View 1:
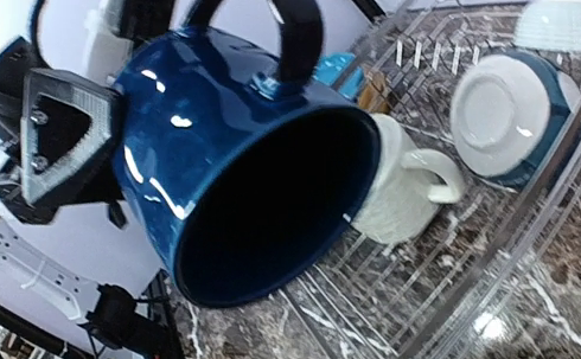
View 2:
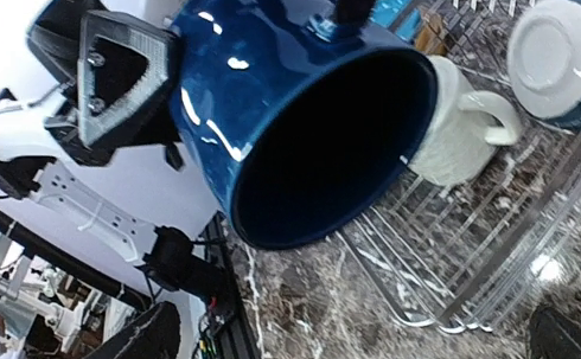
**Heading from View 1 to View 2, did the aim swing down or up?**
down

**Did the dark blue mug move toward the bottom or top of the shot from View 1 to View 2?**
top

